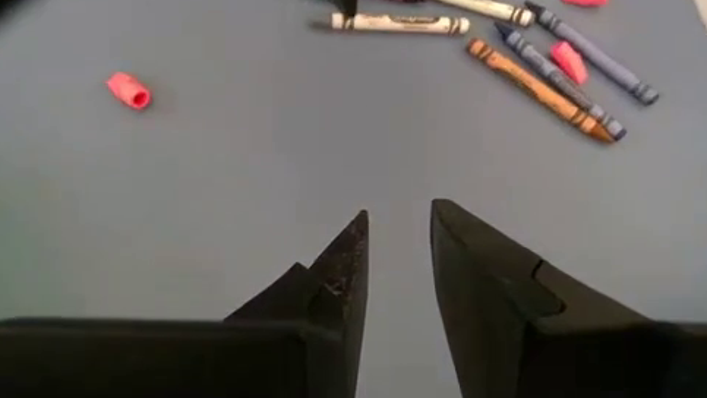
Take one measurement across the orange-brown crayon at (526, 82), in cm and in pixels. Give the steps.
True size ≈ 9.4 cm
Opposite edges: (468, 42), (613, 141)
Size in the image = √((613 − 468)² + (141 − 42)²) = 176 px
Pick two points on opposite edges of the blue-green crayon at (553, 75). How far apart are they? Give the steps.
True size ≈ 9.2 cm
Opposite edges: (495, 23), (622, 136)
Size in the image = √((622 − 495)² + (136 − 23)²) = 170 px
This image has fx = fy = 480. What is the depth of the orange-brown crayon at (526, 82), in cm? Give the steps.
Distance from the camera = focal length × true size / size in the image = 480 × 9.4 / 176 = 25.6 cm
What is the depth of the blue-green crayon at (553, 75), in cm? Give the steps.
Distance from the camera = focal length × true size / size in the image = 480 × 9.2 / 170 = 26.0 cm
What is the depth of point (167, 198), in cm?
21.7
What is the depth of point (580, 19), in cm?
28.9
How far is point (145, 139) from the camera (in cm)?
22.7
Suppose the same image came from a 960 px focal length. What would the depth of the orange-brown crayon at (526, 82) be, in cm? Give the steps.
Distance from the camera = focal length × true size / size in the image = 960 × 9.4 / 176 = 51.3 cm
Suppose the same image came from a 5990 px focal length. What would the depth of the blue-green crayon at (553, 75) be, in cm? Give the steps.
Distance from the camera = focal length × true size / size in the image = 5990 × 9.2 / 170 = 324.2 cm
